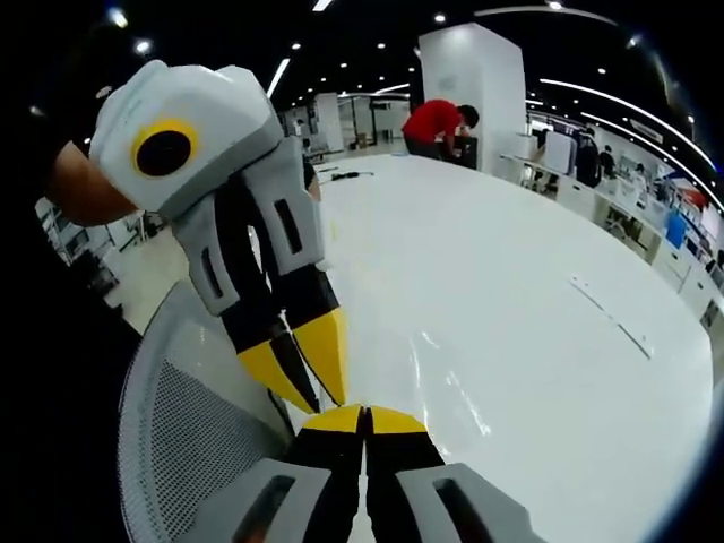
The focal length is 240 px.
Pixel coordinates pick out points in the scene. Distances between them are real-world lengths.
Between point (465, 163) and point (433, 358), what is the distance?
2.649 meters

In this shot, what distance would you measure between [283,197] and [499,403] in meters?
0.302

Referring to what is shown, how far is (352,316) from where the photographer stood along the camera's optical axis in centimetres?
37.3

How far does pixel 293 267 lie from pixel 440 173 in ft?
4.005

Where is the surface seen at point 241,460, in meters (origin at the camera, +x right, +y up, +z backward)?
(-0.124, -0.174, -0.175)

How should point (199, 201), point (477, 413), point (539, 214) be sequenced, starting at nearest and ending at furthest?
point (199, 201), point (477, 413), point (539, 214)

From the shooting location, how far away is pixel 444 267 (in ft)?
1.477

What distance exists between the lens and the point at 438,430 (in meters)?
0.223

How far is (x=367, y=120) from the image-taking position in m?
5.151

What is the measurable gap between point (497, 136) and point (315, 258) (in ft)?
9.762

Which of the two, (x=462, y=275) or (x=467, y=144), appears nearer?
(x=462, y=275)

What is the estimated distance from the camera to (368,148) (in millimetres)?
5301

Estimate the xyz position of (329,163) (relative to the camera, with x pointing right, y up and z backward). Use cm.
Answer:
(-23.3, 89.5, -150.3)

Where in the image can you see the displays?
(679, 222)

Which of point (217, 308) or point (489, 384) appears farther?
point (489, 384)

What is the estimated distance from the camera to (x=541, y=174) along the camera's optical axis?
2641mm

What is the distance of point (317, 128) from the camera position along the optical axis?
519.0 cm

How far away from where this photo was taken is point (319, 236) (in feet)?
0.325
